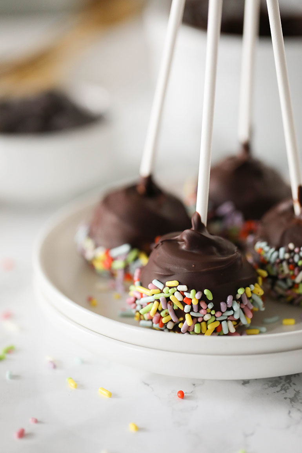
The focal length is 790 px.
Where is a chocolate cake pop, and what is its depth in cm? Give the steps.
Location: (195, 284)
Edges: (130, 287), (261, 287)
Apparent size = 261 - 130 = 131 px
Physical size ≈ 4.0 cm
Distance = focal length × physical size / apparent size = 790 × 4.0 / 131 = 24.1 cm
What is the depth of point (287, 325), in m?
0.254
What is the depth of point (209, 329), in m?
0.240
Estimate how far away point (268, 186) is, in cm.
30.7
